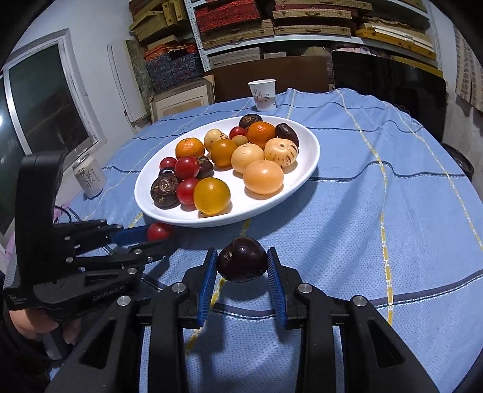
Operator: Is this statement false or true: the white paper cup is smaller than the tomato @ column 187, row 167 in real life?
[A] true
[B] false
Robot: B
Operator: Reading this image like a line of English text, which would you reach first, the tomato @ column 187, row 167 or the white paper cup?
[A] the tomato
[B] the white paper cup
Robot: A
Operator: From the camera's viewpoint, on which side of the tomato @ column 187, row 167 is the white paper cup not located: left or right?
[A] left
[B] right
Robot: A
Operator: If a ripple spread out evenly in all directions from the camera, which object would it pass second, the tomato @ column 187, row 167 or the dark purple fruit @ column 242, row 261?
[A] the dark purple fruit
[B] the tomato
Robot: B
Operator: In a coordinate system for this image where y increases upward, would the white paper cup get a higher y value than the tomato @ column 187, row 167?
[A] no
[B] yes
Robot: B
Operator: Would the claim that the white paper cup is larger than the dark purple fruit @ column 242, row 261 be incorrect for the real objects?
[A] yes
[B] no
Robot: B
